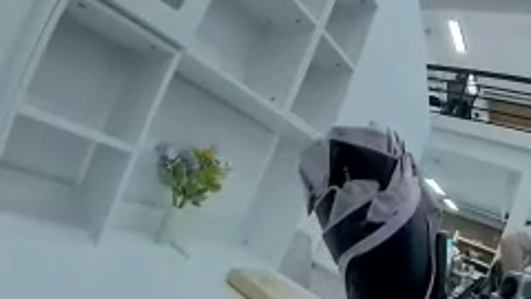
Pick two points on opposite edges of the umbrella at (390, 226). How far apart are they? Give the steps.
True size ≈ 7.3 cm
Opposite edges: (328, 250), (432, 211)
Size in the image = √((432 - 328)² + (250 - 211)²) = 111 px
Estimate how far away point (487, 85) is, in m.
4.878
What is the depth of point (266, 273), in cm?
103.6
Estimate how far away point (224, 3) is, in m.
1.095
